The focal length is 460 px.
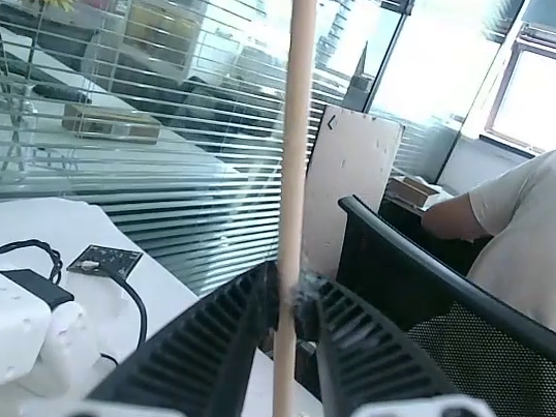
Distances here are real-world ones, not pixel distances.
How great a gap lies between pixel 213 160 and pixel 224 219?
0.531ft

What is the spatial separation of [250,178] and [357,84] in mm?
388

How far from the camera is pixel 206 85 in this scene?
0.91m

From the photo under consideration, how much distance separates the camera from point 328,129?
3.564 ft

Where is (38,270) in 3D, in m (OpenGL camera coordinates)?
(-0.271, -0.070, -0.552)

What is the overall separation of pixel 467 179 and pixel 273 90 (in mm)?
1207

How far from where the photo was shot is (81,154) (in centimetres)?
79.7

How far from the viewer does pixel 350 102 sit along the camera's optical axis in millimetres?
1218

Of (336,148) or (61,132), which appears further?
(336,148)

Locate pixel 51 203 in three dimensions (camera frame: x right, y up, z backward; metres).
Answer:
(-0.328, 0.008, -0.701)

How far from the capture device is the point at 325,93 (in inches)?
44.41

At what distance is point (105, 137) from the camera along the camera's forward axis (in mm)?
816

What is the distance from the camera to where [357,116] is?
1155 mm

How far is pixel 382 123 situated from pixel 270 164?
361mm

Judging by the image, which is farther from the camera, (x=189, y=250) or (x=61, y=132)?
(x=189, y=250)

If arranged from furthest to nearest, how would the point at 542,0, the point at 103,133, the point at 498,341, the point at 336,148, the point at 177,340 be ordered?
1. the point at 542,0
2. the point at 336,148
3. the point at 103,133
4. the point at 498,341
5. the point at 177,340

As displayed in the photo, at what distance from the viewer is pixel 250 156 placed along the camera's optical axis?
1066mm

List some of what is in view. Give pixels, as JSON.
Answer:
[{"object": "single wooden chopstick", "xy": [296, 108]}]
